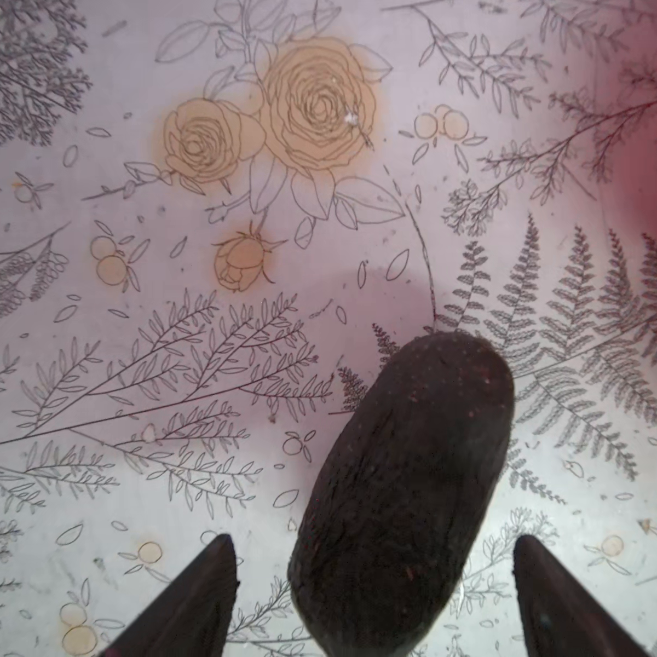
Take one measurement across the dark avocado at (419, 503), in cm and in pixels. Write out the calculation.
Actual size ≈ 4.6 cm
Endpoints: (323, 465), (479, 527)
Size in pixels = √((479 − 323)² + (527 − 465)²) = 168 px
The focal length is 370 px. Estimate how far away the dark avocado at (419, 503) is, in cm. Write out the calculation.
Depth = focal length × actual size / size in pixels = 370 × 4.6 / 168 = 10.1 cm
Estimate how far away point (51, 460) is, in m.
0.13
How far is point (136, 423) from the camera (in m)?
0.13
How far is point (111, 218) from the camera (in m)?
0.12
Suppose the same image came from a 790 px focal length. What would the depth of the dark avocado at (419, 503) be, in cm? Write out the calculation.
Depth = focal length × actual size / size in pixels = 790 × 4.6 / 168 = 21.6 cm
